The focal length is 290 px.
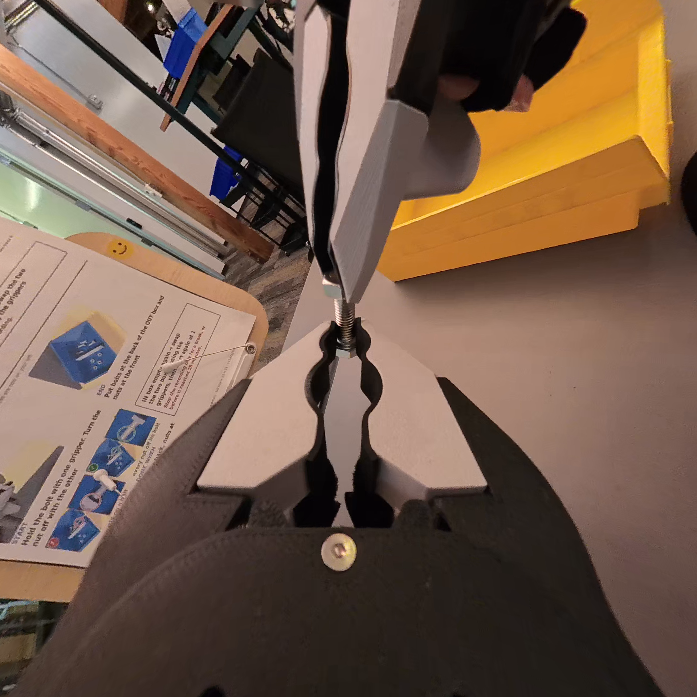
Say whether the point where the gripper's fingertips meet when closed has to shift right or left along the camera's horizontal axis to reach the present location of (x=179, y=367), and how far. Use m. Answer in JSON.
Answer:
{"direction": "left", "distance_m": 0.190}

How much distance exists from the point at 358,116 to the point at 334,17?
0.044 m

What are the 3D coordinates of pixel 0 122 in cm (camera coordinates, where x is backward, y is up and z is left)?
(-297.4, 230.2, 353.5)

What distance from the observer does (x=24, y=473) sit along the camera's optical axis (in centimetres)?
25.9

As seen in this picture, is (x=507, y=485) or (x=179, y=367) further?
(x=179, y=367)

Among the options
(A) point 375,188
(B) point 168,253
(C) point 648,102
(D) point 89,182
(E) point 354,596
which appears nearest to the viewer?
(E) point 354,596

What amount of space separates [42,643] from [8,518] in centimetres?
423.4

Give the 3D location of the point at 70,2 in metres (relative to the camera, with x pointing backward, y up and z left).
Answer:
(-3.603, 4.261, 3.424)

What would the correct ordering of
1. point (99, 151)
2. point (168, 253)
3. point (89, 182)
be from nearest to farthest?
1. point (99, 151)
2. point (89, 182)
3. point (168, 253)

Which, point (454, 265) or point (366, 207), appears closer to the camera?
point (366, 207)

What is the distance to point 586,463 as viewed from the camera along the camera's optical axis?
21.2 centimetres

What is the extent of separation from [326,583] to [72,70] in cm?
599.7

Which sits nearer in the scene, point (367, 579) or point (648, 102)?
point (367, 579)

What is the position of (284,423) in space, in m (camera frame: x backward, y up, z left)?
(-0.079, -0.020, 0.017)

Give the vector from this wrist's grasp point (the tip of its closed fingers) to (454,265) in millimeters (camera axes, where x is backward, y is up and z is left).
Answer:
(-211, 88, -132)

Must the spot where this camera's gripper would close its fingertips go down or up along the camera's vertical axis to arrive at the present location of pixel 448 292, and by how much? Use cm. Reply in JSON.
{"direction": "up", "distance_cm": 5.5}

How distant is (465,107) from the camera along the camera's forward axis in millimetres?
102

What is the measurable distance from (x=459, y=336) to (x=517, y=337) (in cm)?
6.0

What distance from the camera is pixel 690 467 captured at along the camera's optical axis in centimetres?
18.0

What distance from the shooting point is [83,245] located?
1.044 ft

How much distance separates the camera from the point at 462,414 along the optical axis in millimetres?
82

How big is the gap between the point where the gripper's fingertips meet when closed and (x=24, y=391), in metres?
0.325

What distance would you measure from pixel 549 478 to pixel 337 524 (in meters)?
0.220

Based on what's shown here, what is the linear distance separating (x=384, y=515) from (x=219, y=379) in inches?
9.10

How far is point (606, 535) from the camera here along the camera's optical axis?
0.628 ft

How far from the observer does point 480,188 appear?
0.401m

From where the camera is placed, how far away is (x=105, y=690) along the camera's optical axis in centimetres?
3.7
